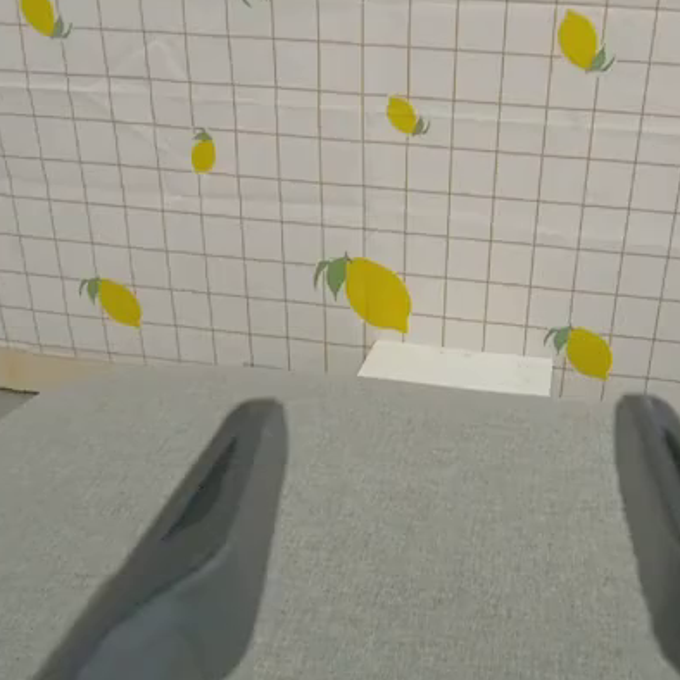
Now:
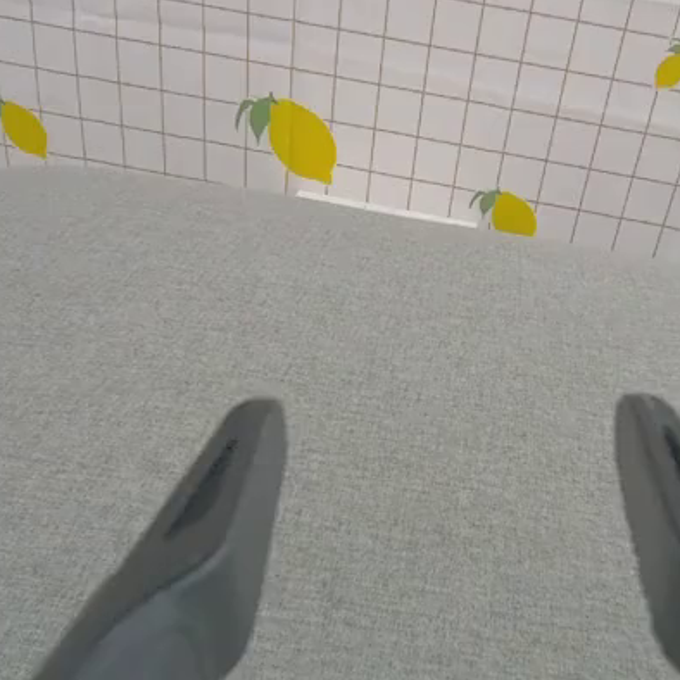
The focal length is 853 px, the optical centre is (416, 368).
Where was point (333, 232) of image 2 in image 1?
[415, 420]
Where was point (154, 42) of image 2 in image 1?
[235, 216]
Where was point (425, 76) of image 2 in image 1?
[491, 226]
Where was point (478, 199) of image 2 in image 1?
[552, 336]
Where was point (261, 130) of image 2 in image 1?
[338, 287]
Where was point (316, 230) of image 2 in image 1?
[399, 419]
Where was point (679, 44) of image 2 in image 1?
out of view
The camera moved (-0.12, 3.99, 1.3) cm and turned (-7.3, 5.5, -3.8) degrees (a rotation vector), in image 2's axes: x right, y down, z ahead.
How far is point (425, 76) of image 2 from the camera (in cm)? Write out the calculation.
In image 1: (491, 226)
Lens distortion: small
Without the rotation = (491, 226) rotated by (7.3, -5.5, 3.8) degrees = (423, 115)
Shift in y = 115 − 76 = 39 px
Pixels from centre = 115 − 368 = -253 px
Depth = (focal length × move down − pixels from centre × move ahead) / shift = (853 × 3.99 − (-253) × 1.3) / 39 = (3403.47 − (-328.9)) / 39 = 3732.37 / 39 = 95.7 cm
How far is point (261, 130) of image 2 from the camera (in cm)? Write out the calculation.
In image 1: (338, 287)
Lens distortion: small
Without the rotation = (338, 287) rotated by (7.3, -5.5, 3.8) degrees = (261, 166)
Shift in y = 166 − 130 = 36 px
Pixels from centre = 166 − 368 = -202 px
Depth = (focal length × move down − pixels from centre × move ahead) / shift = (853 × 3.99 − (-202) × 1.3) / 36 = (3403.47 − (-262.6)) / 36 = 3666.07 / 36 = 101.8 cm
